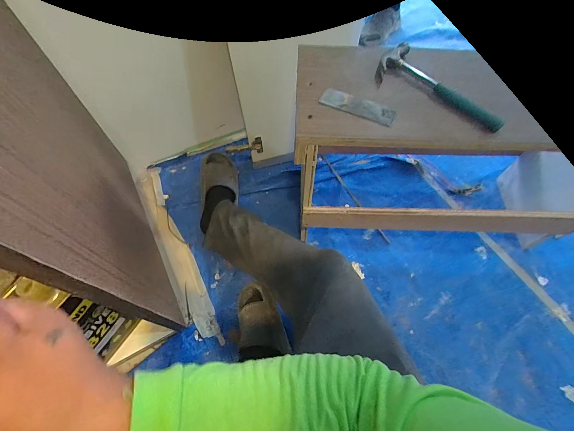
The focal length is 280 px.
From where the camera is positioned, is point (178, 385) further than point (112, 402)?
Yes

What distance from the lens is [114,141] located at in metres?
0.87

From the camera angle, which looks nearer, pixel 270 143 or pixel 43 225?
pixel 43 225

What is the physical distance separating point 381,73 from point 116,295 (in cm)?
58.2

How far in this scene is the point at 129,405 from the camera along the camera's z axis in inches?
7.53

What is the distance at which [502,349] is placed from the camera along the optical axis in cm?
66.2

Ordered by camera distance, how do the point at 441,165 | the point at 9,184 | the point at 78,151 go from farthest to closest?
the point at 441,165 → the point at 78,151 → the point at 9,184

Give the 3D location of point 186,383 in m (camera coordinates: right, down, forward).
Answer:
(-0.076, 0.126, 0.214)

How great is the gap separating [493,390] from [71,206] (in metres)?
0.90

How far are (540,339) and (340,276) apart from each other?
1.882 feet

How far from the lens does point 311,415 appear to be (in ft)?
0.77

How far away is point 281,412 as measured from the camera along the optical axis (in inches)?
9.05

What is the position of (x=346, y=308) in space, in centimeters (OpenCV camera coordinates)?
(9.8, 15.2, 46.5)

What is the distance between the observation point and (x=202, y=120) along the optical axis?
0.93m

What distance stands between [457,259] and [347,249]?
0.31 meters

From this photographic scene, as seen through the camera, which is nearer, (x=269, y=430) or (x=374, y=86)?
(x=269, y=430)

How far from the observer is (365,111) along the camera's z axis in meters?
0.50

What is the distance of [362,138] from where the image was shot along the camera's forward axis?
1.597 ft

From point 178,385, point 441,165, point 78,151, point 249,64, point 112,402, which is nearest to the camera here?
point 112,402

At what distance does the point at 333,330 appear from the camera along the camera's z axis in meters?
0.46

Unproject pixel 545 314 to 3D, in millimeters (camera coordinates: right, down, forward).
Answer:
(645, 245, 710)

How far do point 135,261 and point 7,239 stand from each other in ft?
0.97

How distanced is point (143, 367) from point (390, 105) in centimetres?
78.2
